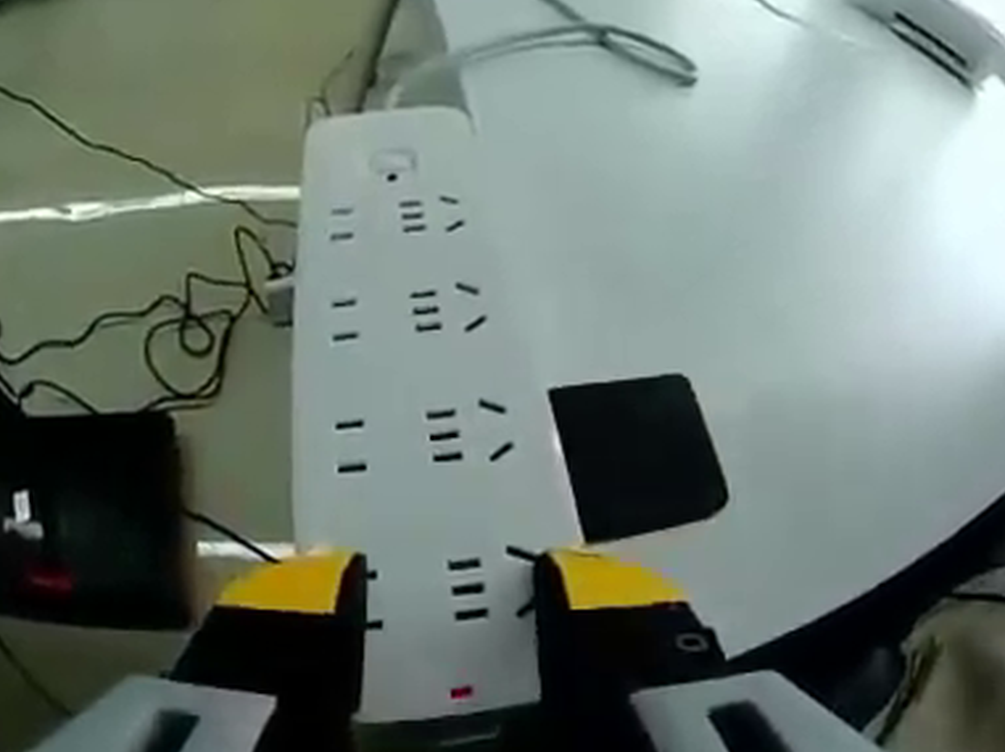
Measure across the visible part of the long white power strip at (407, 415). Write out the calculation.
Real size ≈ 7.0 cm
Edge pixels: (294, 444), (540, 383)
Apparent size = √((540 − 294)² + (444 − 383)²) = 253 px
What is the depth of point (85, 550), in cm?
68.0
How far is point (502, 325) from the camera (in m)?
0.166
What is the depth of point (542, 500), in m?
0.133
